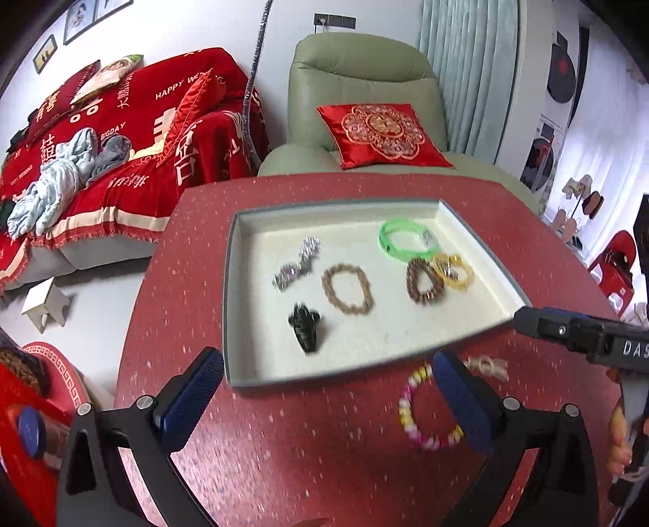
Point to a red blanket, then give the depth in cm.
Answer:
(142, 121), 86.0 cm

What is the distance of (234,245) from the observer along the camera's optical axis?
0.26 m

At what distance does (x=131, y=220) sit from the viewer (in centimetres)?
67.7

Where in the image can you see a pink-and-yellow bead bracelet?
(424, 410)

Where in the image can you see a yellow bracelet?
[456,271]

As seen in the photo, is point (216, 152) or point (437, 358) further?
point (216, 152)

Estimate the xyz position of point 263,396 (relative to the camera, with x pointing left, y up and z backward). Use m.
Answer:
(0.049, -0.091, -0.172)

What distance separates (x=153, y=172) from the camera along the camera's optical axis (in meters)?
0.68

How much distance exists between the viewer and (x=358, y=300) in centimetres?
23.9

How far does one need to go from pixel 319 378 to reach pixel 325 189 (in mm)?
330

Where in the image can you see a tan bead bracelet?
[347, 288]

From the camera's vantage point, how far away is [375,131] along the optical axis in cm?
75.0

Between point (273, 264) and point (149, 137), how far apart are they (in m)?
1.29

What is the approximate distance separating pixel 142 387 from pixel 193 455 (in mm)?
79

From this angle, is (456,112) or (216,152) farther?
(456,112)

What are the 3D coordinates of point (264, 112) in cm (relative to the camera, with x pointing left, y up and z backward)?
(37.1, 96.9, -121.1)

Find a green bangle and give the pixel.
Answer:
[405,241]

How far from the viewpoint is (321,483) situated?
130mm

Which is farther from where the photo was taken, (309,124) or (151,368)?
(309,124)

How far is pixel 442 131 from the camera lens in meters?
1.02

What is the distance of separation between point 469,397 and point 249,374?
163 millimetres

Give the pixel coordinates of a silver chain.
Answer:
[294, 267]

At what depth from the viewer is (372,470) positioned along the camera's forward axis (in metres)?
0.14
